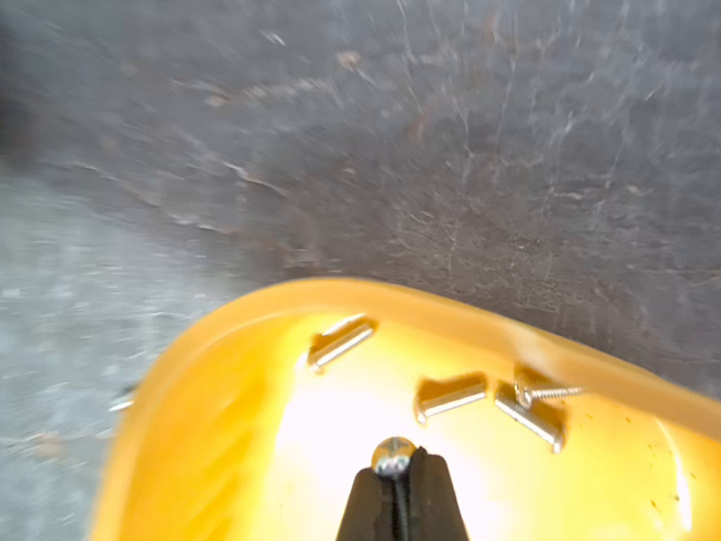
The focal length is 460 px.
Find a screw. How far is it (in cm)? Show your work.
Pixel: (442, 396)
Endpoints: (413, 408), (484, 375)
Span in pixels = √((484 − 413)² + (408 − 375)²) = 78 px
Real span ≈ 2.6 cm
Distance from the camera = focal length × real span / span in pixels = 460 × 2.6 / 78 = 15.3 cm
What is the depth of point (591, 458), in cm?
14.6
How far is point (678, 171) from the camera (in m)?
0.14
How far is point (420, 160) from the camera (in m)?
0.15
